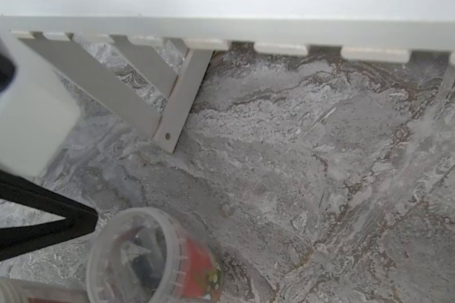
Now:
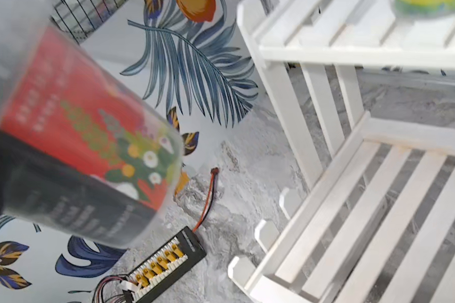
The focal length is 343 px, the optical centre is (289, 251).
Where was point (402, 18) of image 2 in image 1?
out of view
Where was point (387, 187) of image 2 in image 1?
out of view
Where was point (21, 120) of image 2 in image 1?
moved
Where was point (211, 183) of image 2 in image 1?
out of view
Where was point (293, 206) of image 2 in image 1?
out of view
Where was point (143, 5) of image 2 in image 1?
out of view
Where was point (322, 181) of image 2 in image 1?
out of view
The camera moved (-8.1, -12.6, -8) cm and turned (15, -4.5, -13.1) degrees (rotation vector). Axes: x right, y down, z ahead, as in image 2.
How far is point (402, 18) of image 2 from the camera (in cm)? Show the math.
In image 1: out of view, so can't triangulate
Depth ≈ 17.1 cm
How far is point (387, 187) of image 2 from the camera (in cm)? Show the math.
In image 1: out of view, so can't triangulate
Depth ≈ 31.4 cm
